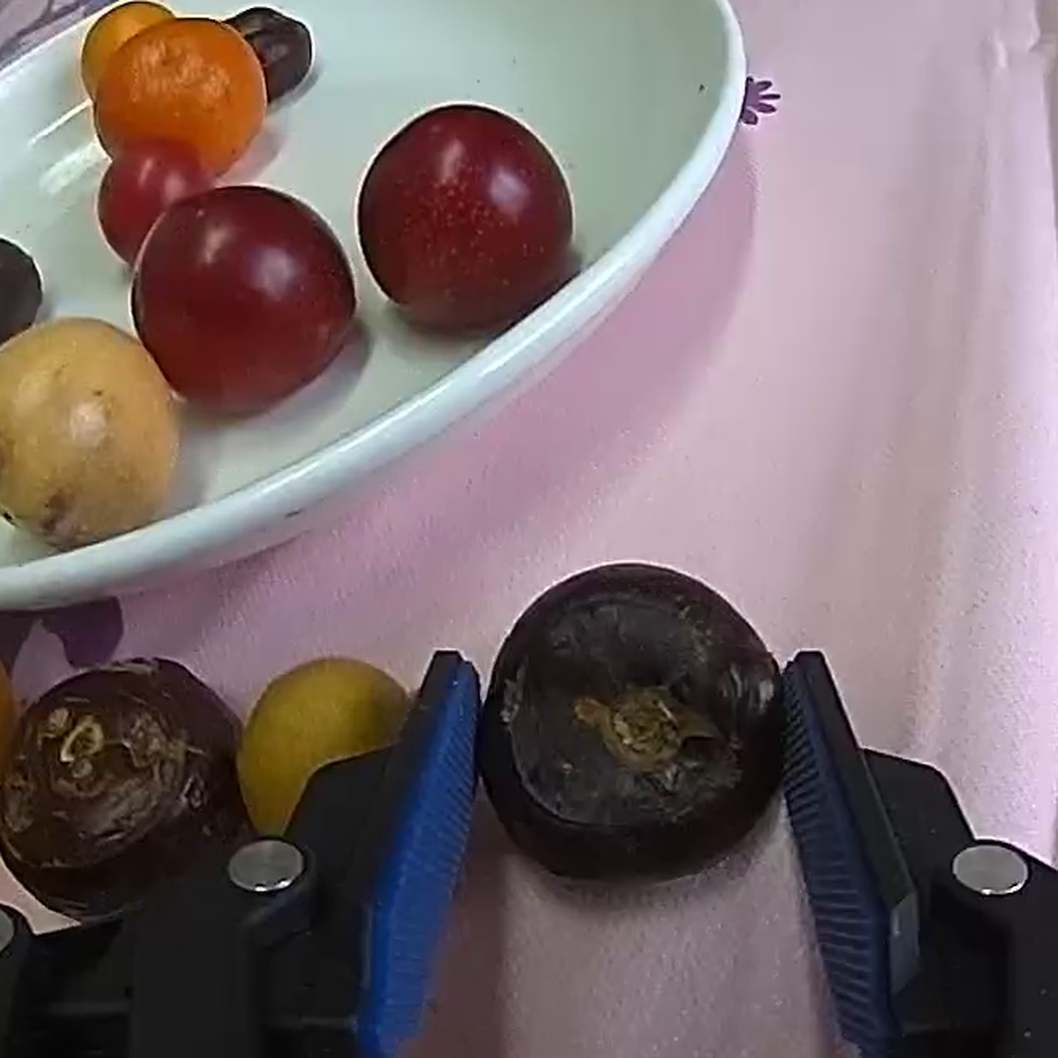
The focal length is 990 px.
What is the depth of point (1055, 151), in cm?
20.1
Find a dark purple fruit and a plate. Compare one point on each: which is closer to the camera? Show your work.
Dark purple fruit: pixel (630, 740), depth ≈ 10.9 cm
Plate: pixel (586, 31), depth ≈ 23.8 cm
Comparison: 10.9 < 23.8
Closer to the camera: dark purple fruit
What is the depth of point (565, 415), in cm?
17.2
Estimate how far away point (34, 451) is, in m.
0.129
